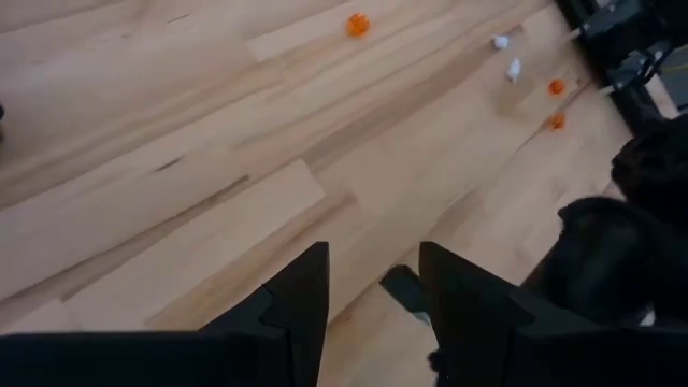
| the spot at (x=338, y=58) depth (from camera) | 362mm |
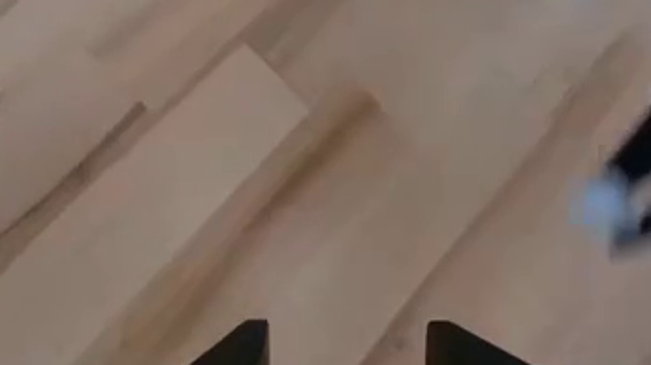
| the spot at (x=388, y=194) depth (from camera) | 285mm |
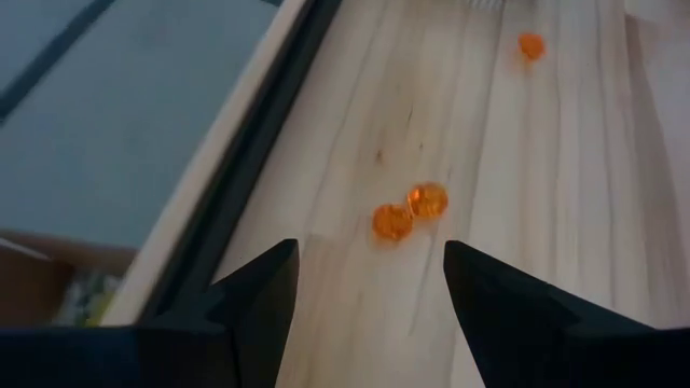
| the spot at (x=549, y=309) depth (from camera) | 64mm |
